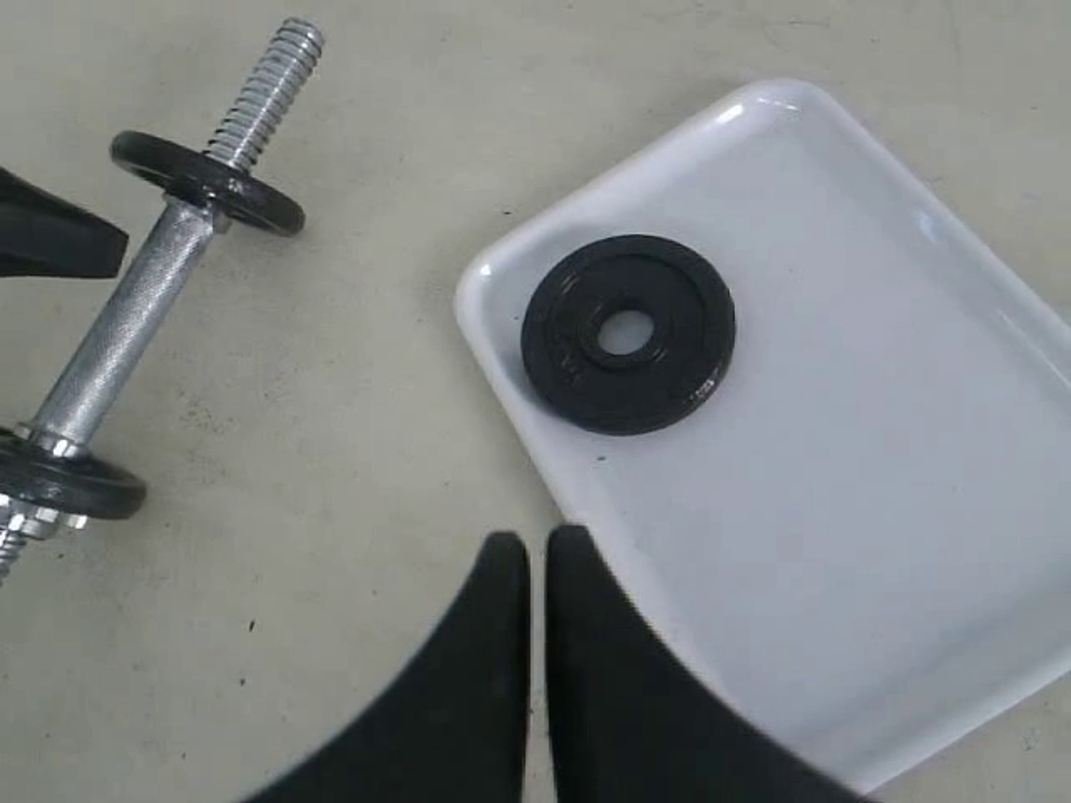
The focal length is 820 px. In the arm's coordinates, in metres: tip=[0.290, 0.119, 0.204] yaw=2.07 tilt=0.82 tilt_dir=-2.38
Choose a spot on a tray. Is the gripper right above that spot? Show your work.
Tray: at (871, 502)
Going straight down, the gripper lands at: (669, 681)
Error right in the image ~ 0.079 m
Error up in the image ~ 0.062 m
Image right, in the arm's axes = (cos(yaw), sin(yaw)) = (cos(2.07), sin(2.07)) = (-0.479, 0.878)
Image up, in the arm's axes = (-sin(yaw), cos(yaw)) = (-0.878, -0.479)
Move = error right * image right + error up * image up = 0.079 * (-0.479, 0.878) + 0.062 * (-0.878, -0.479) = (-0.092, 0.040) m
New position = tip + move = (0.290, 0.119) + (-0.092, 0.040) = (0.198, 0.159) m
Length of the move = sqrt((-0.092)**2 + 0.040**2) = 0.100 m
Lined up (within 0.02 m)? 0.100 >= 0.02, so no
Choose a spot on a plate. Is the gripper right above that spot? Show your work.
Plate: at (690, 360)
Going straight down, the gripper lands at: (669, 681)
Error right in the image ~ 0.017 m
Error up in the image ~ 0.122 m
Image right, in the arm's axes = (cos(yaw), sin(yaw)) = (cos(2.07), sin(2.07)) = (-0.479, 0.878)
Image up, in the arm's axes = (-sin(yaw), cos(yaw)) = (-0.878, -0.479)
Move = error right * image right + error up * image up = 0.017 * (-0.479, 0.878) + 0.122 * (-0.878, -0.479) = (-0.115, -0.044) m
New position = tip + move = (0.290, 0.119) + (-0.115, -0.044) = (0.175, 0.075) m
Length of the move = sqrt((-0.115)**2 + (-0.044)**2) = 0.123 m
Lined up (within 0.02 m)? 0.123 >= 0.02, so no
